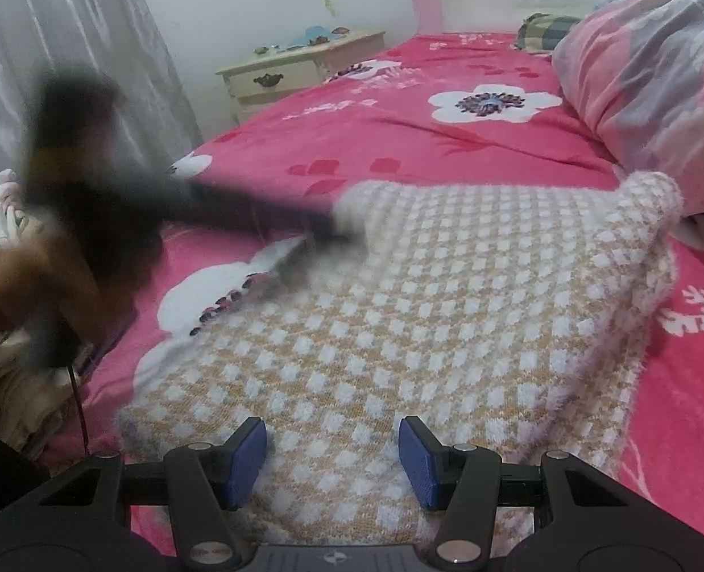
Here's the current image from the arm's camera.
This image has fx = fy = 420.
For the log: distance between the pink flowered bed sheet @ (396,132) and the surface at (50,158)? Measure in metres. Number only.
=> 0.542
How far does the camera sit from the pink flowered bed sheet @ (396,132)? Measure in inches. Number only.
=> 24.7
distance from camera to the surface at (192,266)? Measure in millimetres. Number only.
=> 442
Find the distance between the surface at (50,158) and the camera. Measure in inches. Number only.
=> 6.4
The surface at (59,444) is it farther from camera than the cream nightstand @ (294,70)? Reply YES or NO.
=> NO
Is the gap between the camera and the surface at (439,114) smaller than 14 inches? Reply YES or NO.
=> NO
